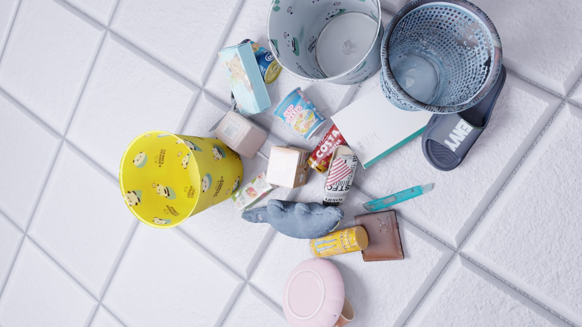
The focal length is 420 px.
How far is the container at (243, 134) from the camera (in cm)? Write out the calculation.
Endpoints: (220, 120), (260, 147)
Actual span ≈ 12.8 cm
Span in the image = √((260 − 220)² + (147 − 120)²) = 48 px
Distance = focal length × actual span ÷ span in the image = 420 × 12.8 ÷ 48 = 112.0 cm
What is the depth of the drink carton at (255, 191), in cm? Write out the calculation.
Endpoints: (235, 205), (267, 181)
Actual span ≈ 10.8 cm
Span in the image = √((267 − 235)² + (205 − 181)²) = 40 px
Distance = focal length × actual span ÷ span in the image = 420 × 10.8 ÷ 40 = 113.4 cm
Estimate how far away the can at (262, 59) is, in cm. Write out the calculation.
Endpoints: (246, 38), (274, 81)
Actual span ≈ 13.2 cm
Span in the image = √((274 − 246)² + (81 − 38)²) = 51 px
Distance = focal length × actual span ÷ span in the image = 420 × 13.2 ÷ 51 = 108.7 cm
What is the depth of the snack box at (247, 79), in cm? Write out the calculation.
Endpoints: (232, 46), (257, 113)
Actual span ≈ 18.3 cm
Span in the image = √((257 − 232)² + (113 − 46)²) = 72 px
Distance = focal length × actual span ÷ span in the image = 420 × 18.3 ÷ 72 = 106.8 cm
